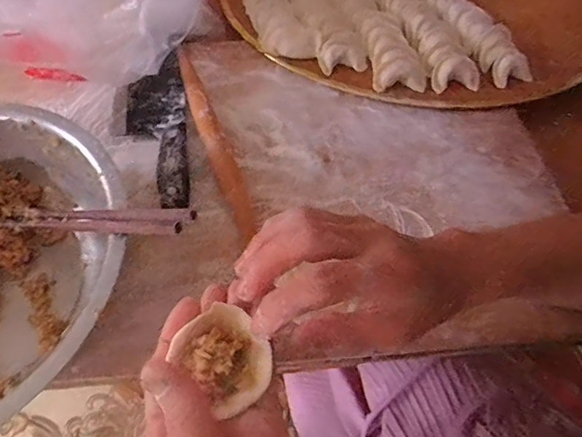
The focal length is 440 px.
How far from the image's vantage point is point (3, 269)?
0.371m

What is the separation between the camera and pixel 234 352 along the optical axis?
9.70 inches

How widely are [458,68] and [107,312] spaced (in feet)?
1.453

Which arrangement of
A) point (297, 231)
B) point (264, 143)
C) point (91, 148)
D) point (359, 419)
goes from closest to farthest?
point (297, 231), point (91, 148), point (264, 143), point (359, 419)

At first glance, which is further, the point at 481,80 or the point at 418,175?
the point at 481,80

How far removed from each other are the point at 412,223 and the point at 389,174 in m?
0.058

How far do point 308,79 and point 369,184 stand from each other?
0.521 feet

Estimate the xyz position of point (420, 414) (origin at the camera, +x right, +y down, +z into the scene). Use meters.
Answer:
(0.168, 0.254, 0.604)

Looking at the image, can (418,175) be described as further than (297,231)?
Yes

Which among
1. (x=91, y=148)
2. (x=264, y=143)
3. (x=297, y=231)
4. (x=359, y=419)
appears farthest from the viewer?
(x=359, y=419)

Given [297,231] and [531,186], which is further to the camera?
[531,186]

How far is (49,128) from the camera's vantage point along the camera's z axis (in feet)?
1.208

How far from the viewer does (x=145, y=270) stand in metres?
0.382

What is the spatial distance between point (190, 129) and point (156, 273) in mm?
158

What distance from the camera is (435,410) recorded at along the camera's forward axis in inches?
23.65

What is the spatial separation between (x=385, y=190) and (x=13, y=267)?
34.5 centimetres

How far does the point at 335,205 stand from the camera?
0.433 meters

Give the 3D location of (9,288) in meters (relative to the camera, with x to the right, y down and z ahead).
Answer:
(-0.240, 0.059, 0.369)

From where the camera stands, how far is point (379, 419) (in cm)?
62.5

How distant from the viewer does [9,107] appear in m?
0.374

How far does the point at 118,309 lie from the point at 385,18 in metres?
0.455

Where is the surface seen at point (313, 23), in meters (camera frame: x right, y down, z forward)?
(0.028, -0.243, 0.546)

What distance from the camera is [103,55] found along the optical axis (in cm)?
46.8
